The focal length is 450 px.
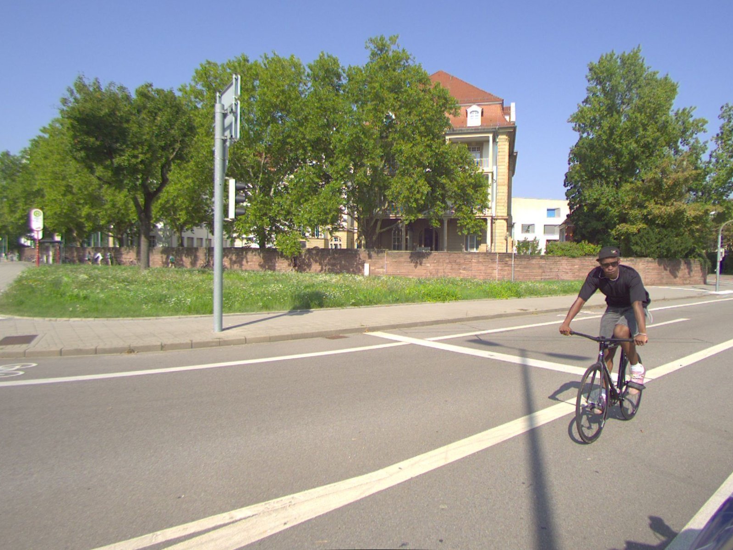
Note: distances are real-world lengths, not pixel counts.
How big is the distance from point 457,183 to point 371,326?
27.0 meters

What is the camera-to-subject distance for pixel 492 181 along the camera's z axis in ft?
158

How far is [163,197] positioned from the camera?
131 feet

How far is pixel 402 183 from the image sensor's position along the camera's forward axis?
110 ft

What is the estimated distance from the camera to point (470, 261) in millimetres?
36487

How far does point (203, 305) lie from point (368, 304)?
16.8ft

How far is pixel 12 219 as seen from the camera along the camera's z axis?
56927mm

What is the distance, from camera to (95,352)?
7952 mm

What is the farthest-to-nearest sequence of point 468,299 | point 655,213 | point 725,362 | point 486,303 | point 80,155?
point 655,213 → point 80,155 → point 468,299 → point 486,303 → point 725,362

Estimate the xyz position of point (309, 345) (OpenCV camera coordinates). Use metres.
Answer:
(-1.08, 1.30, 8.77)

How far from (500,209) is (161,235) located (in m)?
49.7

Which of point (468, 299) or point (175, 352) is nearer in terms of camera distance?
point (175, 352)

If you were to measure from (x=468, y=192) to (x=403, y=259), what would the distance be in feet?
24.7

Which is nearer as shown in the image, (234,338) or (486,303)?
(234,338)

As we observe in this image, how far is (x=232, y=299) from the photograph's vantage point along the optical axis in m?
13.0

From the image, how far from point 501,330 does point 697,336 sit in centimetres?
435

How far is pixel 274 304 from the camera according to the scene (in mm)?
12964

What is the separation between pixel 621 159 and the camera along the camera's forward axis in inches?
1777

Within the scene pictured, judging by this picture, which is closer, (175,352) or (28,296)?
(175,352)

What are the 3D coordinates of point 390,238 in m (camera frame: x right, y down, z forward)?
(2.73, -4.01, 51.97)

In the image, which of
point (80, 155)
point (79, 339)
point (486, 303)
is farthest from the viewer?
point (80, 155)

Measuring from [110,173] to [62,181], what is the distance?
31.9 m

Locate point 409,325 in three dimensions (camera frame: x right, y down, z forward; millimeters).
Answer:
(1131, 1261, 11746)
